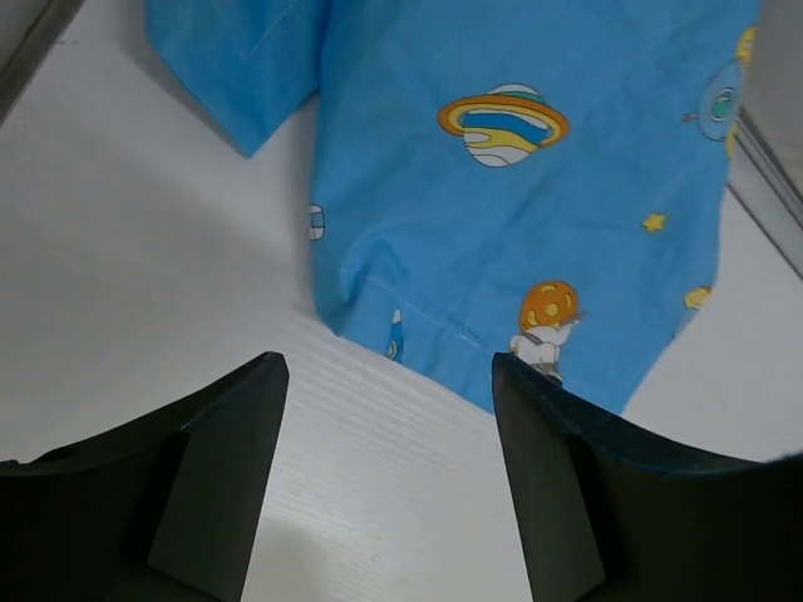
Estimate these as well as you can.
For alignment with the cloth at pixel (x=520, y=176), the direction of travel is right.
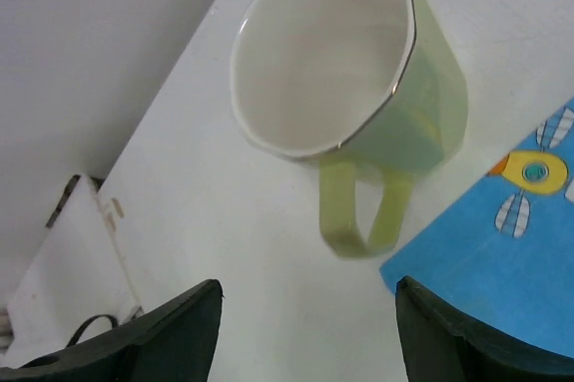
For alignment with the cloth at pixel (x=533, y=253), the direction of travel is right.
